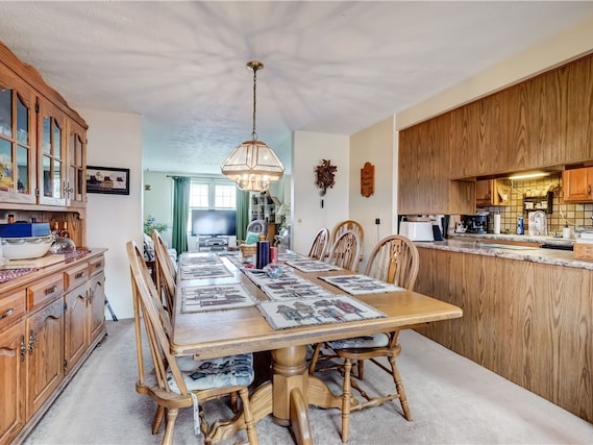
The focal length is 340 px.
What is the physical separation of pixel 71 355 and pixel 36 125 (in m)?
1.52

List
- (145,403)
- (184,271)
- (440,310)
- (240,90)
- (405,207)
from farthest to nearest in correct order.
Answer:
(405,207) > (240,90) > (184,271) > (145,403) > (440,310)

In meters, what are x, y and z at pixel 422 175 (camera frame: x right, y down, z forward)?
(1.29, -0.48, 3.38)

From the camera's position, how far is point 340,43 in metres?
2.14

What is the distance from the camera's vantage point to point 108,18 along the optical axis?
1932 millimetres

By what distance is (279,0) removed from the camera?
68.6 inches

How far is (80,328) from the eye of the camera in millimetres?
2462

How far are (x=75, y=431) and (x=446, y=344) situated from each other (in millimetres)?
2609

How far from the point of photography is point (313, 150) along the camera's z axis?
450cm

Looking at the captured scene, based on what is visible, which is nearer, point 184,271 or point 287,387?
point 287,387

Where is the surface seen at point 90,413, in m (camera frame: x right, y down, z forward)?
(-1.15, 1.07, 1.94)

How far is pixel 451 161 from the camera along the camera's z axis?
301 cm

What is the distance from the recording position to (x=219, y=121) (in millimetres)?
3998

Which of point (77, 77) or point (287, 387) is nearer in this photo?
point (287, 387)

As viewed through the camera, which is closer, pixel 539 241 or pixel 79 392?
pixel 79 392

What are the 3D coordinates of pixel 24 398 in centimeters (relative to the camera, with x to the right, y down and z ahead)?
(-131, 85, 168)

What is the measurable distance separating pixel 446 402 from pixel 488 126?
6.76ft

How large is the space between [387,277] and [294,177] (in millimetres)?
2500

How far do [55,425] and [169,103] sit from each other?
2.73m

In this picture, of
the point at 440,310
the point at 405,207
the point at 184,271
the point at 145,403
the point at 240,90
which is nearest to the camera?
the point at 440,310

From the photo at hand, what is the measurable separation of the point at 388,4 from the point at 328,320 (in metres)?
1.63

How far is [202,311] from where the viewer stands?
1.45 m

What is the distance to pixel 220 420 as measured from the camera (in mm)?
1768
